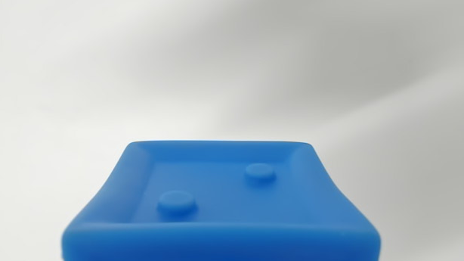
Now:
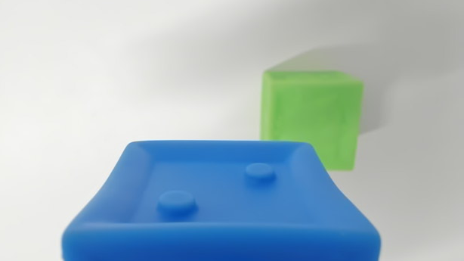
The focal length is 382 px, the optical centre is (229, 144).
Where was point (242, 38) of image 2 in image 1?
out of view
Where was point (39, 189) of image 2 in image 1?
[333, 154]
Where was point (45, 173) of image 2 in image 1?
[343, 134]
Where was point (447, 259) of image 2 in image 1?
out of view
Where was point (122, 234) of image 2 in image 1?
on the gripper
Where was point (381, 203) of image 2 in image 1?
out of view
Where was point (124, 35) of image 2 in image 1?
out of view
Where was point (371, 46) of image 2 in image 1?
out of view
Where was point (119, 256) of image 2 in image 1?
on the gripper
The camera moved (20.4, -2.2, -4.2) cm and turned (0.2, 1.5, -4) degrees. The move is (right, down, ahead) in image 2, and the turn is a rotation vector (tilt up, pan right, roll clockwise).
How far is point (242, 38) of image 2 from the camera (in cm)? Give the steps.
In image 1: out of view, so can't triangulate
Depth by eye ≈ 25.8 cm
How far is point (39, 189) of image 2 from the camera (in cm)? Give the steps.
In image 1: (333, 154)
Lens distortion: small
With the camera's turn undone = (333, 154) rotated by (-0.2, -1.5, 4) degrees = (321, 162)
Shift in x = 321 - 39 = 282 px
Pixels from centre = 321 - 229 = 92 px
Depth = (focal length × move right - pixels from centre × move ahead) / shift = (382 × 20.4 - 92 × (-4.2)) / 282 = (7792.8 - (-386.4)) / 282 = 8179.2 / 282 = 29.0 cm
